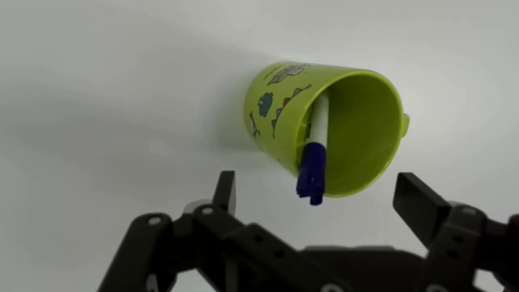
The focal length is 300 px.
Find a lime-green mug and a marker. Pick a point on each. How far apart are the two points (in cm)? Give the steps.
Lime-green mug: pixel (368, 120), depth ≈ 21.5 cm
Marker: pixel (310, 179), depth ≈ 16.6 cm
Offset in the image plane ≈ 6.2 cm
Depth offset = 21.5 − 16.6 = 4.9 cm
Straight-line distance = √(offset in the image plane² + depth offset²) = √(6.2² + 4.9²) = 7.9 cm
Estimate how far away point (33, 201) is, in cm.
21.2
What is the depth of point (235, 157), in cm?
26.0
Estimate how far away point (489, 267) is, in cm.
11.6
